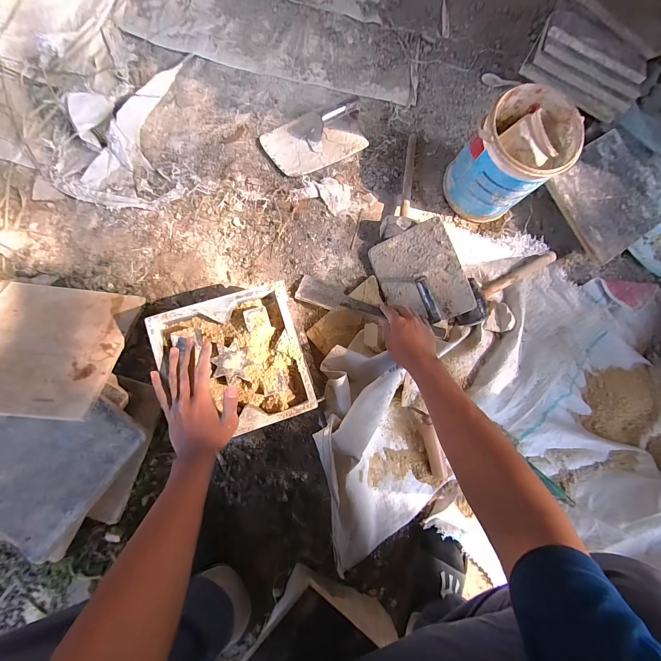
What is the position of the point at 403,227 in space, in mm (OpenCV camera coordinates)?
(157, -221, 627)

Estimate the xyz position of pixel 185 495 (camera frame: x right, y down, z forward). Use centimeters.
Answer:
(-17.8, 20.3, 36.1)

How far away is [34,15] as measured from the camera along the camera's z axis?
2.139 feet

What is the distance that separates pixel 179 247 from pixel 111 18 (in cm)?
56.3

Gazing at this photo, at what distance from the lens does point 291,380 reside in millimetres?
521

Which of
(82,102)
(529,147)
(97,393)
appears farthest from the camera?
(82,102)

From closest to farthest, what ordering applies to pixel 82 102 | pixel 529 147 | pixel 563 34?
pixel 529 147 → pixel 82 102 → pixel 563 34

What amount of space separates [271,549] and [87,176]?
0.846m

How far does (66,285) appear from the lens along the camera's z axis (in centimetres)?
60.4

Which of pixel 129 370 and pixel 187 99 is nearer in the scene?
pixel 129 370

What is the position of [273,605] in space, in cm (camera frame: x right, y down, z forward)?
(-10.5, 51.1, 54.3)

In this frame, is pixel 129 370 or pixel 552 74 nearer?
pixel 129 370

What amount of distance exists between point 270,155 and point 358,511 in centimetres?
77.3

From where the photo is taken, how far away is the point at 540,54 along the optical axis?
69.3cm

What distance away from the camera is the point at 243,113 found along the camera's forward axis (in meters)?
0.684

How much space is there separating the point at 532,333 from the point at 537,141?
392 mm

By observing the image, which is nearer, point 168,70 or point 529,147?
point 529,147

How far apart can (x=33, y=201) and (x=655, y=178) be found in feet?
4.617

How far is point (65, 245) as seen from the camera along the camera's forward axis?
60.8 cm

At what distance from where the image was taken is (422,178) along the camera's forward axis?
71.0 centimetres

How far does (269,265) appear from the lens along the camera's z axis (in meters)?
0.648

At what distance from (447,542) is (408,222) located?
2.149 feet

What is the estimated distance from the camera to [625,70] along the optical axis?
66.1 cm
